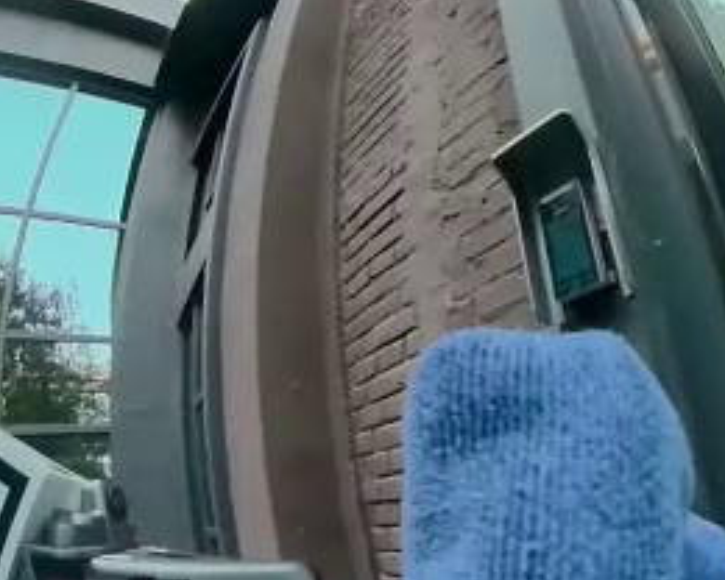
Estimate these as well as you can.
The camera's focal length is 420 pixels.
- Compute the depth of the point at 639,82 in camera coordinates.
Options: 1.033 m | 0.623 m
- 0.623 m
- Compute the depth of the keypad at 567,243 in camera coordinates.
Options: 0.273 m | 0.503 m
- 0.503 m
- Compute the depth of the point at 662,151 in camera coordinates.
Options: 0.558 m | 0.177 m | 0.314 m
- 0.558 m
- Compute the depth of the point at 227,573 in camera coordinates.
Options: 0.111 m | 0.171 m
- 0.171 m
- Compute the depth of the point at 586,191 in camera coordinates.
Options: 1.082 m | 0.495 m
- 0.495 m
